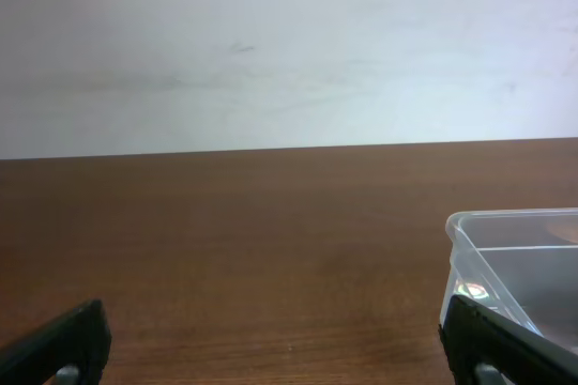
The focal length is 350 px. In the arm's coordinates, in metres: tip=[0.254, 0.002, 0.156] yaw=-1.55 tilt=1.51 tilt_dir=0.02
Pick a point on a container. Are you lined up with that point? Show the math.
Container: at (536, 257)
Going straight down, the gripper lands: below the picture
Error right in the picture ~ 0.194 m
Error up in the picture ~ 0.137 m
Picture right, in the arm's axes = (cos(yaw), sin(yaw)) = (cos(-1.55), sin(-1.55)) = (0.021, -1.000)
Picture up, in the arm's axes = (-sin(yaw), cos(yaw)) = (1.000, 0.021)
Move = error right * picture right + error up * picture up = 0.194 * (0.021, -1.000) + 0.137 * (1.000, 0.021) = (0.141, -0.191) m
Target = tip + move = (0.254, 0.002) + (0.141, -0.191) = (0.395, -0.189) m
Length of the move = sqrt(0.141**2 + (-0.191)**2) = 0.237 m
Lined up (within 0.02 m)? 0.237 >= 0.02, so no
